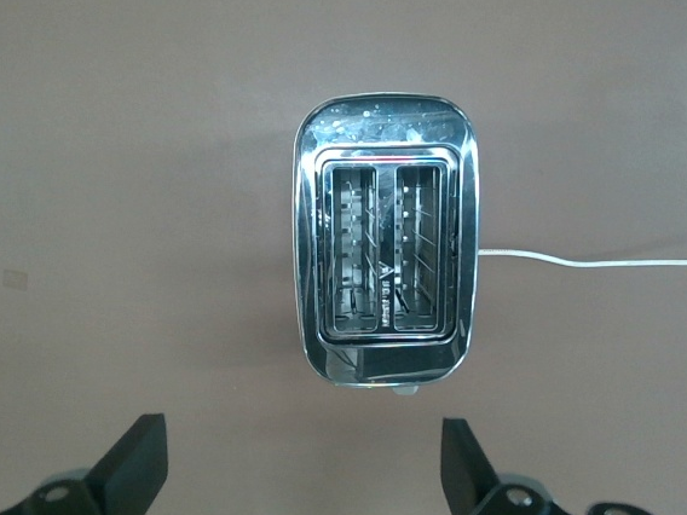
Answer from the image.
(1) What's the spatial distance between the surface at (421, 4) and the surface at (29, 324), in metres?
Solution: approx 0.614 metres
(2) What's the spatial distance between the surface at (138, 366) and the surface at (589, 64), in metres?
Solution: approx 0.663 metres
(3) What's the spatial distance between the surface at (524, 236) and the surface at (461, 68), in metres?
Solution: approx 0.215 metres
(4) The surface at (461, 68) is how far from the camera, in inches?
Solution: 21.4 inches.
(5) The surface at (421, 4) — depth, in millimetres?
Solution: It's about 531 millimetres away.
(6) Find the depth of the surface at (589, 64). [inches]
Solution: Approximately 21.5 inches.
